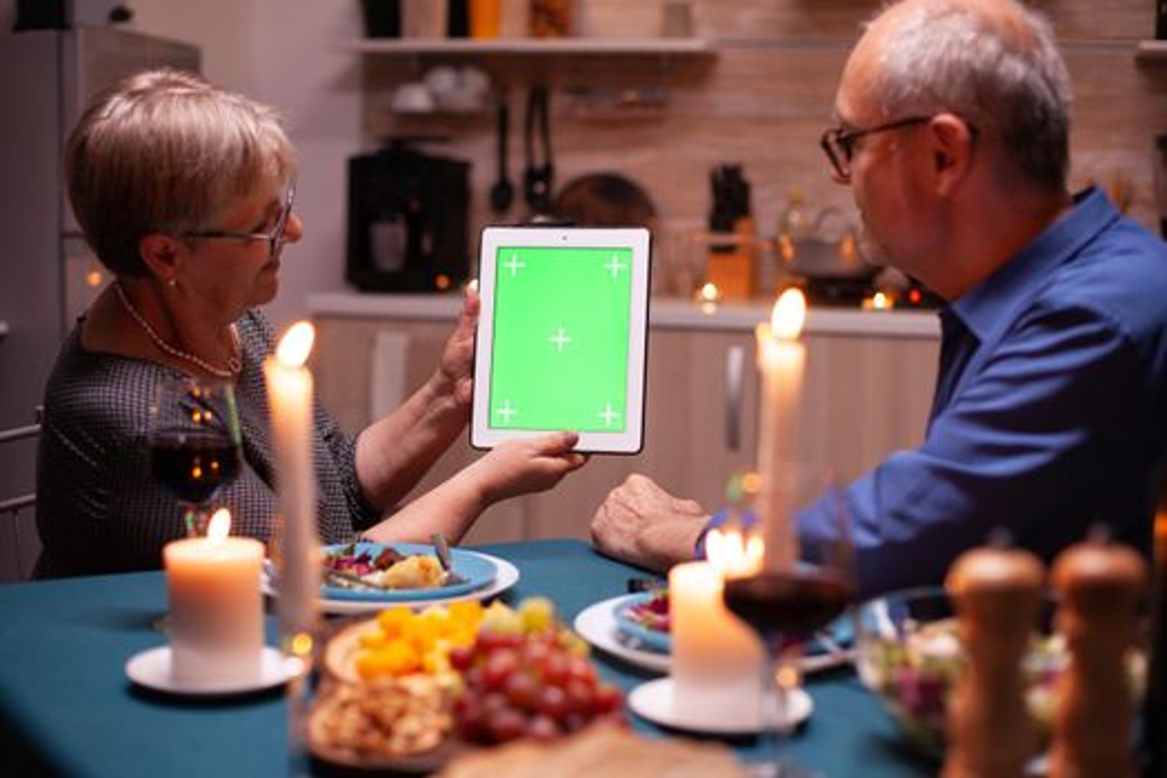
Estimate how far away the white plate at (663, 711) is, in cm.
125.0
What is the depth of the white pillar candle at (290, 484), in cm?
101.3
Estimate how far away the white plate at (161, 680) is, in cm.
136.6
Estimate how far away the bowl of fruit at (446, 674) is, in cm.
116.3
